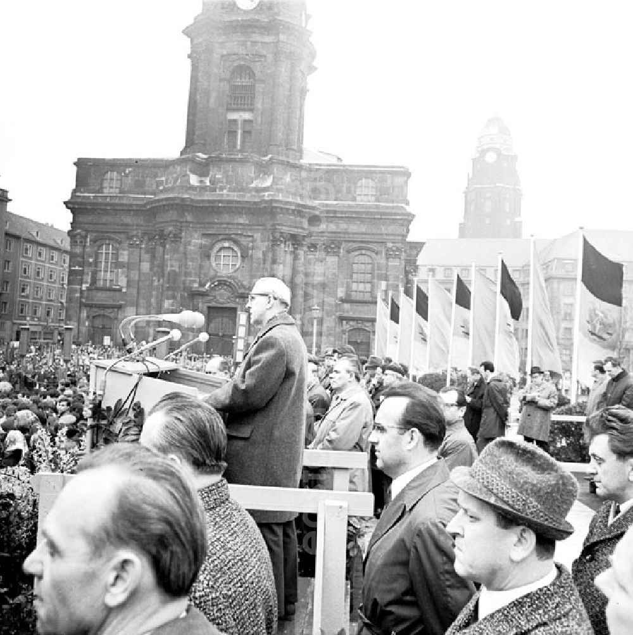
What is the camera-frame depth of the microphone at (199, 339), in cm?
651.2
